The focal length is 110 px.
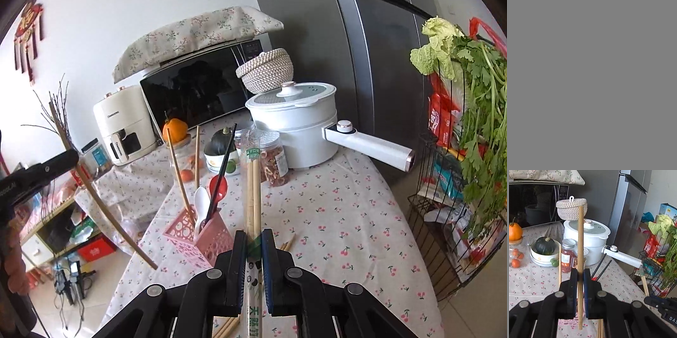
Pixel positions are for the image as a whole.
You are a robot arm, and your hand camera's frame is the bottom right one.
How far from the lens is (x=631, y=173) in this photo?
55.7cm

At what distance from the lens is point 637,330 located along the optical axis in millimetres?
49

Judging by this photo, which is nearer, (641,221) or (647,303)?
(647,303)

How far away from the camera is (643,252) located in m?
0.614

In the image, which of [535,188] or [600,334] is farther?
[535,188]

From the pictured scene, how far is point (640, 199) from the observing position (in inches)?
38.16

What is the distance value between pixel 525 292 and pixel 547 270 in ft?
0.511

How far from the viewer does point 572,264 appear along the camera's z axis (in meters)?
0.497

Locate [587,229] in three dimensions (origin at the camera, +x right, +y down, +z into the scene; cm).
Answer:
(-2.4, -11.4, 52.3)

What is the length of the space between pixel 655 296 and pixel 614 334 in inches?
9.35

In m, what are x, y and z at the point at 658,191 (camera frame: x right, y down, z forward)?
(1.641, -1.426, 2.147)

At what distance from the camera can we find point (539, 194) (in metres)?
0.493

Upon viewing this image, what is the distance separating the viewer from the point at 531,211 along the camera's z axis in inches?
19.99

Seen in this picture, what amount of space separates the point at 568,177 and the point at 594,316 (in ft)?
2.264

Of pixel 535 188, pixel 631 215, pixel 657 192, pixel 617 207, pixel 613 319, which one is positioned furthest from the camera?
pixel 657 192

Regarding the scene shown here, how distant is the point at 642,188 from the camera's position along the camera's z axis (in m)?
0.892

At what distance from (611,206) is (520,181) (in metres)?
0.563
